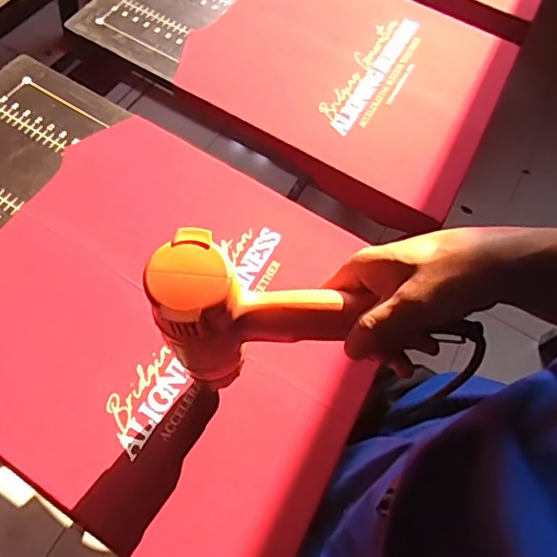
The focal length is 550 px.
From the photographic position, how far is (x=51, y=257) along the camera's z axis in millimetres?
585

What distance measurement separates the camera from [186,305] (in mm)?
356

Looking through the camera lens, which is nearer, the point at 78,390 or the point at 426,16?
the point at 78,390

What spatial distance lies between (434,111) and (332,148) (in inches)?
7.22

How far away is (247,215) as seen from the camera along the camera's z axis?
2.198 feet

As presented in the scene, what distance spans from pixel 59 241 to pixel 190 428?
24.6cm

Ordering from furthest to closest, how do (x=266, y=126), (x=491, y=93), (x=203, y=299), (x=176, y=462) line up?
(x=491, y=93) → (x=266, y=126) → (x=176, y=462) → (x=203, y=299)

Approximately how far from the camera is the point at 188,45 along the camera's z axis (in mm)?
779

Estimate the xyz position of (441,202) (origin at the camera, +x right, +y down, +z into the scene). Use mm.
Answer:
(206, -102, 736)

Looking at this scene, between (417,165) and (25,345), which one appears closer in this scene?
(25,345)

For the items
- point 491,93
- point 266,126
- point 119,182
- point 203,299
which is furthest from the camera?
point 491,93

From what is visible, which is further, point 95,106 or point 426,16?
point 426,16

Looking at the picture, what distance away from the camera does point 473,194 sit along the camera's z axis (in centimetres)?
213.7

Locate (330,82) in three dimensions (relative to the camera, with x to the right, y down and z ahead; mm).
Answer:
(76, -290, 797)

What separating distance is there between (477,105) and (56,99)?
1.969 feet

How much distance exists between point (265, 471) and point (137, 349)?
0.554ft

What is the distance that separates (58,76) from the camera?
0.70 meters

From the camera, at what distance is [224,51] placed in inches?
30.48

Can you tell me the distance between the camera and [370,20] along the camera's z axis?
89.1 cm

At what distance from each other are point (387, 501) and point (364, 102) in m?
0.54

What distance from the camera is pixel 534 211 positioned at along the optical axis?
221.4cm

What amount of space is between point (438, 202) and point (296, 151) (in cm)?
19.1

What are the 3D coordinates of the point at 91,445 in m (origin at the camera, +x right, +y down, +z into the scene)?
(-0.175, 0.153, 0.523)
